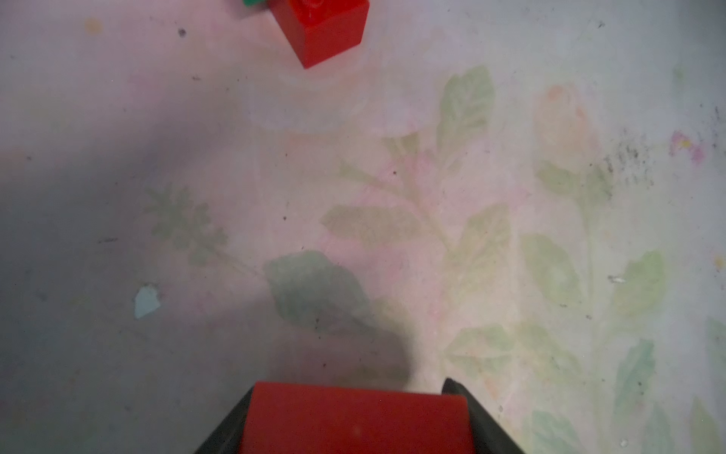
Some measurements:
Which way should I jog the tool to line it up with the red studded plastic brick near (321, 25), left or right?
Hmm, left.
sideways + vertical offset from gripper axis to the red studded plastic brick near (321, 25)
The sideways and vertical offset from the gripper's axis to the red studded plastic brick near (321, 25) is 1.3 centimetres left and 11.3 centimetres up.
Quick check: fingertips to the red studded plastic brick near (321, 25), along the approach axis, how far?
The red studded plastic brick near (321, 25) is 6.0 centimetres ahead.
